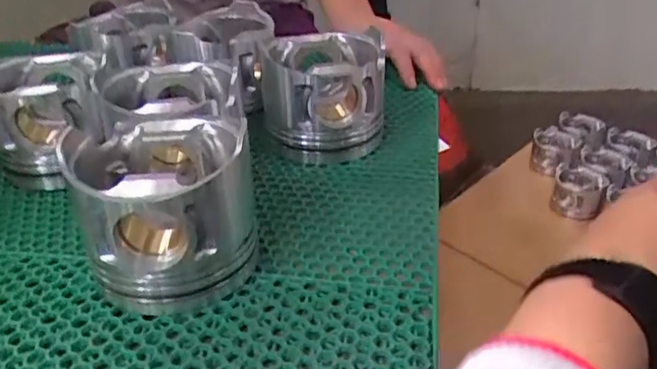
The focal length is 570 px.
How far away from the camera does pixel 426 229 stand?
0.432 meters

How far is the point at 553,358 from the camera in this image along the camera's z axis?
19.9cm

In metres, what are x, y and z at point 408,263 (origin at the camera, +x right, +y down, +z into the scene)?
(0.056, 0.055, 0.402)

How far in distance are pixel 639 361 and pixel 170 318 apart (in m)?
0.256

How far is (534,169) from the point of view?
1.523 meters

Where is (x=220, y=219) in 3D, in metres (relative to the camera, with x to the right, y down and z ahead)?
(-0.068, 0.022, 0.361)

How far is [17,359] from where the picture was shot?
13.04 inches

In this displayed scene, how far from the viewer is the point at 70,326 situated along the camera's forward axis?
0.351 metres

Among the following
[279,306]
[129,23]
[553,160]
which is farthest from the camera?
[553,160]

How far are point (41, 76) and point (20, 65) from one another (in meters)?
0.018

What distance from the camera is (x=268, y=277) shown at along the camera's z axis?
38.6 centimetres

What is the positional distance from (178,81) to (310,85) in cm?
10.8

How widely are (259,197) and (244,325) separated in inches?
5.62

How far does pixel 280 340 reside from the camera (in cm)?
34.1

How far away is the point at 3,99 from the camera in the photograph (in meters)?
0.443

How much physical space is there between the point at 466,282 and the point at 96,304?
0.968m

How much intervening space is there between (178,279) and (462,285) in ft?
3.138

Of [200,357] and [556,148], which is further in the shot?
[556,148]

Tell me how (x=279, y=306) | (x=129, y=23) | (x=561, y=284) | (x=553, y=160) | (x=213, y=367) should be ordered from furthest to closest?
(x=553, y=160) > (x=129, y=23) > (x=279, y=306) > (x=213, y=367) > (x=561, y=284)

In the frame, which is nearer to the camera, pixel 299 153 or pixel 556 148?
pixel 299 153

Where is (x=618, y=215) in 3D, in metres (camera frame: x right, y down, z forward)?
(0.651, 0.069, 1.288)

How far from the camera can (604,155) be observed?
1.451 m

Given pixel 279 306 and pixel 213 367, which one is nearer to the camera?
pixel 213 367
